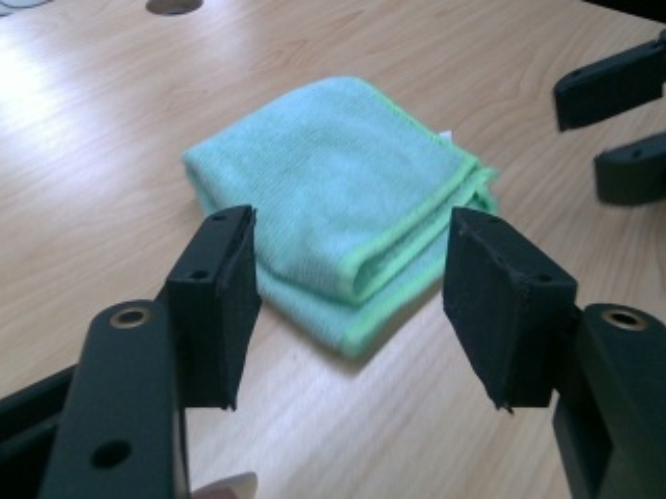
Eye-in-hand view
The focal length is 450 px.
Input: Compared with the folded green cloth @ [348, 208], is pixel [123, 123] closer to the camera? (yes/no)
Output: no
